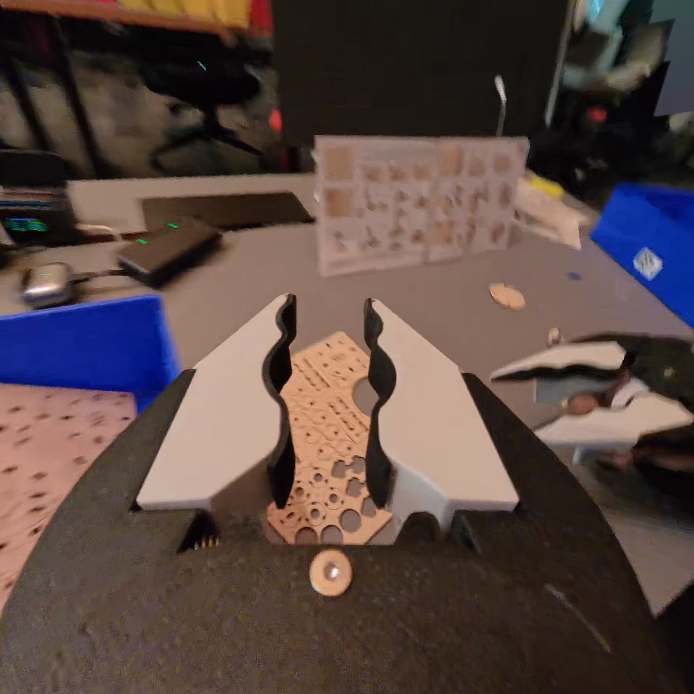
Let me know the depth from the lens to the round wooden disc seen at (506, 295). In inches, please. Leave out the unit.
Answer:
21.0
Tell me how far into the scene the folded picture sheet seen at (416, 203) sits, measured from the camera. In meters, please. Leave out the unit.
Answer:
0.499
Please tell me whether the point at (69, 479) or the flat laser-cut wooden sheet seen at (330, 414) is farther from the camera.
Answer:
flat laser-cut wooden sheet seen at (330, 414)
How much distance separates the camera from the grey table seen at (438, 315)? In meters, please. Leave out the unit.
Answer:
0.479
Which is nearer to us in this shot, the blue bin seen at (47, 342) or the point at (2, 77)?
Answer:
blue bin seen at (47, 342)
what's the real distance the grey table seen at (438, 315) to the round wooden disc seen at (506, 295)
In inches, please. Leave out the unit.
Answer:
5.3
